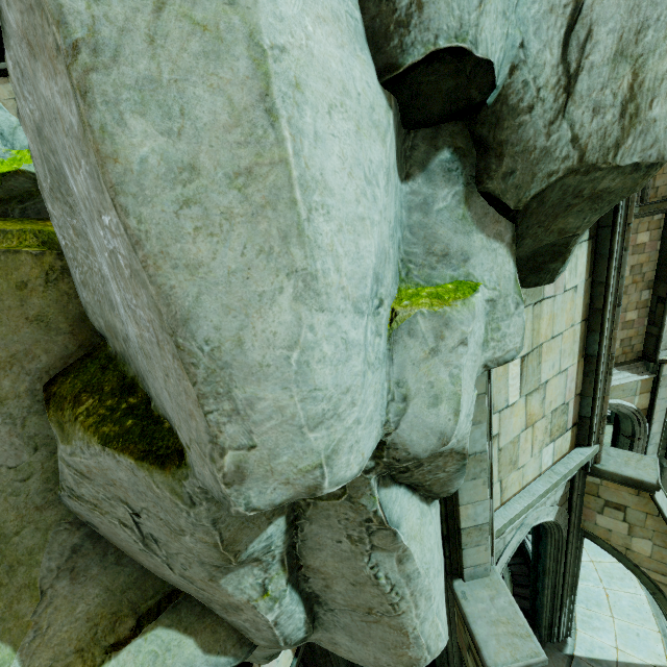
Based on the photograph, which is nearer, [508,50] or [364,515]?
[508,50]

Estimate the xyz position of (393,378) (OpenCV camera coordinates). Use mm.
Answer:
(440, 333, 2447)

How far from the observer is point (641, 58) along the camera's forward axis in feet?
7.73

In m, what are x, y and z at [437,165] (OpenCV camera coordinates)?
(0.78, -1.27, 2.52)

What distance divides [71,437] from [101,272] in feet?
4.83

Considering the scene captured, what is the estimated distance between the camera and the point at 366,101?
6.20ft

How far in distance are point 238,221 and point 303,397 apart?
933mm

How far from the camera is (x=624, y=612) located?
33.1ft

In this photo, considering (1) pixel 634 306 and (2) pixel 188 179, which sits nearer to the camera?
(2) pixel 188 179

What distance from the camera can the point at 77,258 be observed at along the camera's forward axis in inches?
122

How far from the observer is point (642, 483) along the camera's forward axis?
270 inches

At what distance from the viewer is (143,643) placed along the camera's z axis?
146 inches

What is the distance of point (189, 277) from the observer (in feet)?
5.24

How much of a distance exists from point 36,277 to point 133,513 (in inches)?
108

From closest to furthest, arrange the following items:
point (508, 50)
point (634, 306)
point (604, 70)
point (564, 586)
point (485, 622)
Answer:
point (508, 50), point (604, 70), point (485, 622), point (564, 586), point (634, 306)

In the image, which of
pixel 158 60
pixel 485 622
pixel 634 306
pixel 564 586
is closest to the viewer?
pixel 158 60

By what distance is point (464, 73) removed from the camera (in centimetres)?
209

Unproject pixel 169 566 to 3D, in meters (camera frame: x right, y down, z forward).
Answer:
(-1.69, 2.39, 3.43)

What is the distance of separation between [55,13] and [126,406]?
2.60 metres

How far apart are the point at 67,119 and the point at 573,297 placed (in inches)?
275

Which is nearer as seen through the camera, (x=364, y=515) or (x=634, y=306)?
(x=364, y=515)

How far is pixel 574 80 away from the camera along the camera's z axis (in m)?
2.34

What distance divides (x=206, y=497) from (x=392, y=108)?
283 cm
